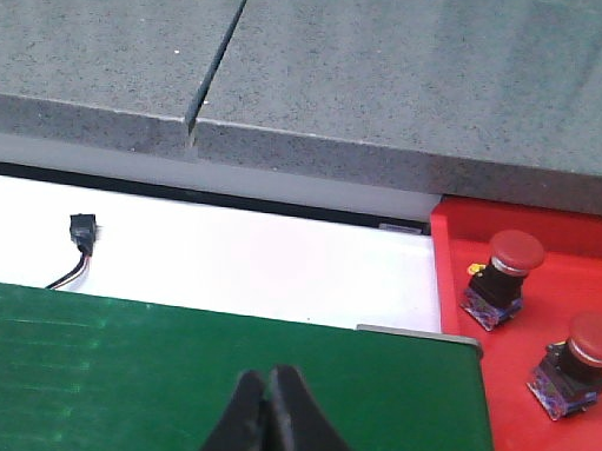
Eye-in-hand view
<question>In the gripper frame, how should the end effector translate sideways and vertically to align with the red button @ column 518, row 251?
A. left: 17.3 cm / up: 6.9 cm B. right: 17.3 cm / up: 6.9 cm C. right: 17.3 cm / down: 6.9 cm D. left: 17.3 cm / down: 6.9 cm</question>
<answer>C</answer>
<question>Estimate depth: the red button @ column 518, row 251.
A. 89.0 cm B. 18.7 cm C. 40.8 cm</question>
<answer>C</answer>
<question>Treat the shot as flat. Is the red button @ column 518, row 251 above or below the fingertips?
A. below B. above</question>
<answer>B</answer>
